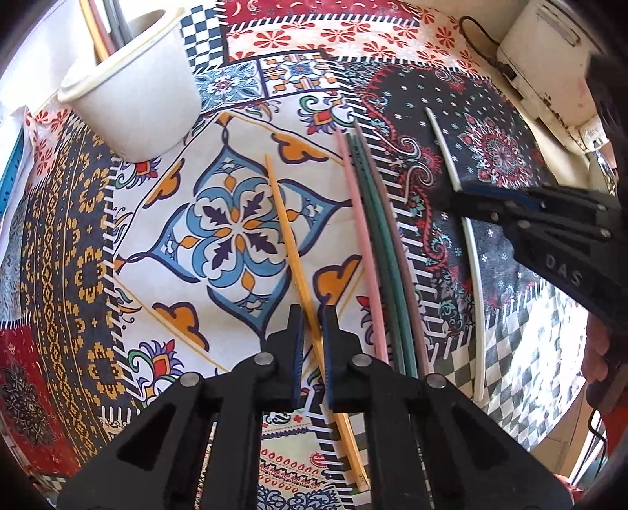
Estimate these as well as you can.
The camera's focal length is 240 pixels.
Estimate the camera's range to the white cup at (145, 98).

93 millimetres

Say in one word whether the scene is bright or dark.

Bright

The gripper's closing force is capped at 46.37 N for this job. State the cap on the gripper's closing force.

The closing force is capped at 46.37 N.

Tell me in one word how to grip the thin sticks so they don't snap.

Gently

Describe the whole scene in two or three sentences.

Several thin coloured sticks lie on a surface covered with a boldly patterned cloth, and a white cup holding more sticks stands at the upper left. Black gripper jaws reach in from the bottom, and another black robotic arm extends from the right.

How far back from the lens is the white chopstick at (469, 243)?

145 millimetres

